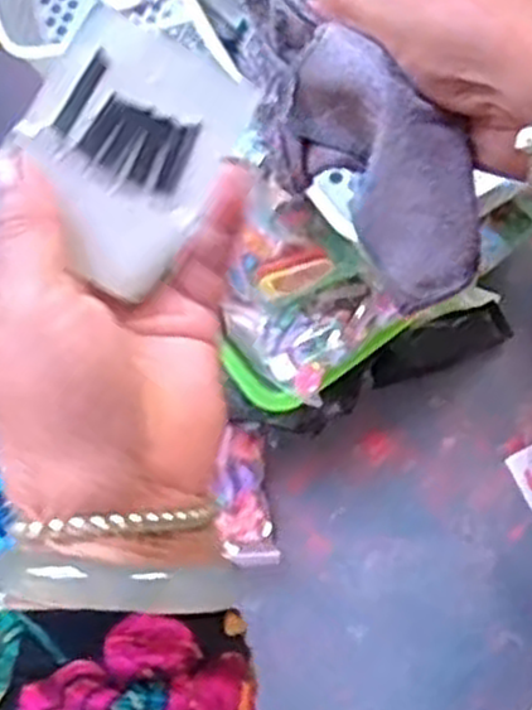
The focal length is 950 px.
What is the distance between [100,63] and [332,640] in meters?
0.550

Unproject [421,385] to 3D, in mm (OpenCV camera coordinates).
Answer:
(134, 26, 810)

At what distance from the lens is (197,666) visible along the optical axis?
0.274 metres

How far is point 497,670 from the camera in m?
0.751

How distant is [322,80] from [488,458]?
20.29 inches

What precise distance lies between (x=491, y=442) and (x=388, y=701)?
22.9cm

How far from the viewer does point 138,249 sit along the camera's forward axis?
319 millimetres

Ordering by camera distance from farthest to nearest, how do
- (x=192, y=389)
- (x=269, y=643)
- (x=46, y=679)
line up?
(x=269, y=643) → (x=192, y=389) → (x=46, y=679)

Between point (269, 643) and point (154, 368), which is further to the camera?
point (269, 643)

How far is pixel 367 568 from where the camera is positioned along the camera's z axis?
783 mm

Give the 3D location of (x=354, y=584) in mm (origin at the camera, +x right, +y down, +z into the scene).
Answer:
(73, 189, 777)

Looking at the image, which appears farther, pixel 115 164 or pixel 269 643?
pixel 269 643

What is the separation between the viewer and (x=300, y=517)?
2.595 feet

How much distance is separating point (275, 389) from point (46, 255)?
17.99 inches

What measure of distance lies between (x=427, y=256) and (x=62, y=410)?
0.148 meters

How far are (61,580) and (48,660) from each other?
0.071ft

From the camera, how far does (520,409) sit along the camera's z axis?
0.799 metres

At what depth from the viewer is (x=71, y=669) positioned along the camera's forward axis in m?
0.258

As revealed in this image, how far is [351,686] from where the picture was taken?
74.1 centimetres

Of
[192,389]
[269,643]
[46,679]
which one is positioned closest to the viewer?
[46,679]

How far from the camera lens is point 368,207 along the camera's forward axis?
1.136ft

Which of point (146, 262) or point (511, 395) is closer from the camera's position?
point (146, 262)

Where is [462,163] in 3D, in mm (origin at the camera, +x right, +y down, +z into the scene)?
(70, -68, 339)
